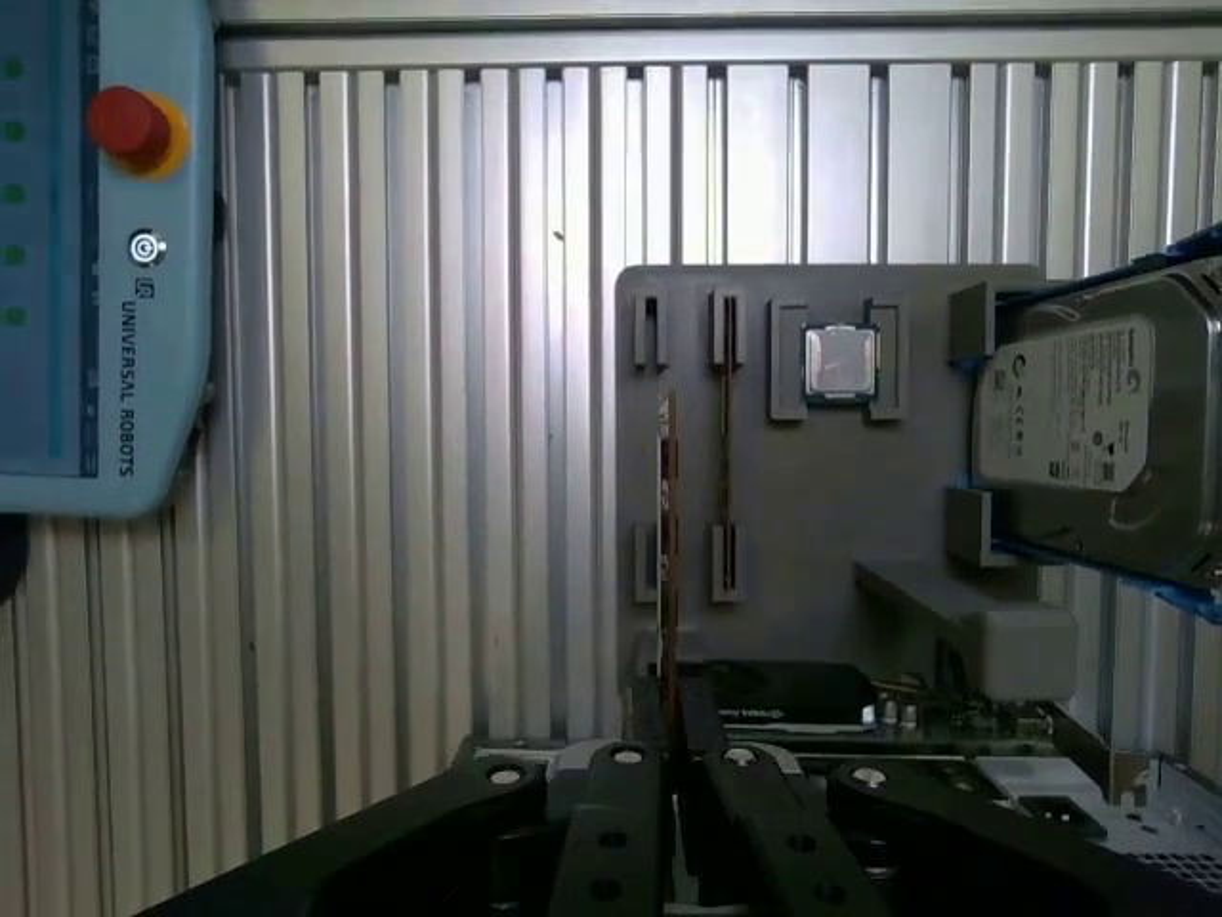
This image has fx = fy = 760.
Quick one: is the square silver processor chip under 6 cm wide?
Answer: yep
